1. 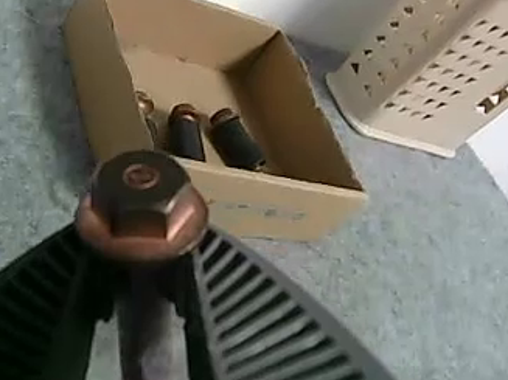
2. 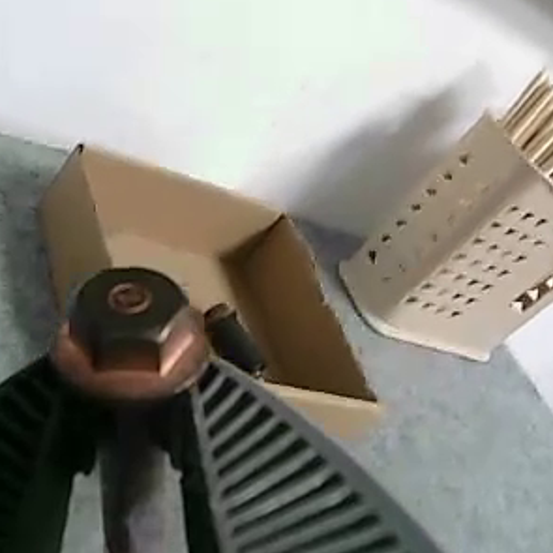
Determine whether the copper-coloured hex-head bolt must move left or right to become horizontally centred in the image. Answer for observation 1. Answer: right
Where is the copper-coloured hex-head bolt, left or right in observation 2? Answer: left
